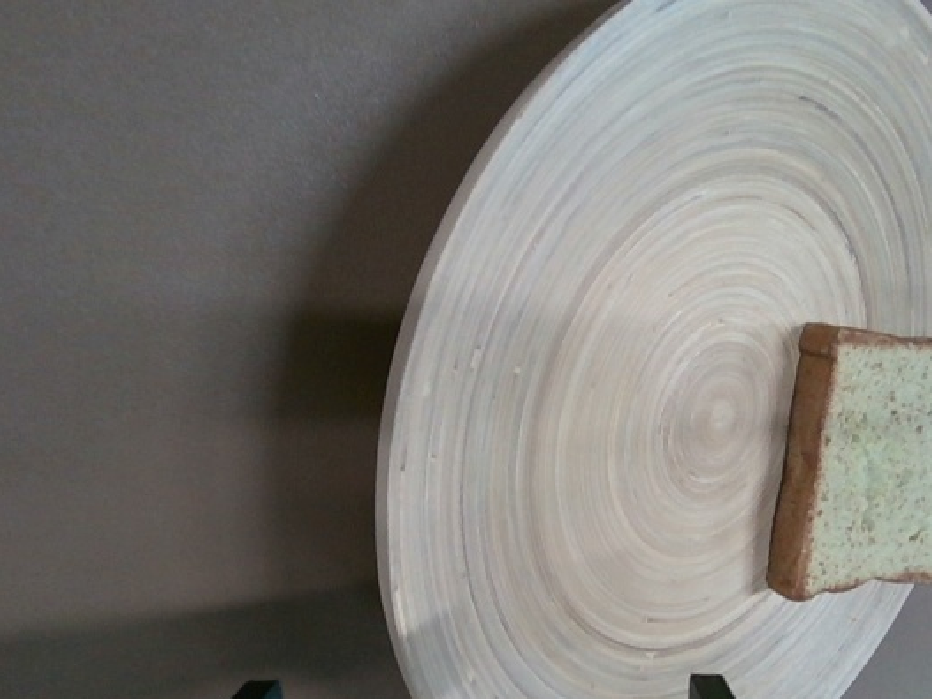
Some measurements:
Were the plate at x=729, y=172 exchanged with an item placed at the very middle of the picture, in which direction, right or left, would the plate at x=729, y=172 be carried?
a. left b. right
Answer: a.
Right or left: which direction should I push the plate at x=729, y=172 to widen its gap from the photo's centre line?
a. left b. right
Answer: b.
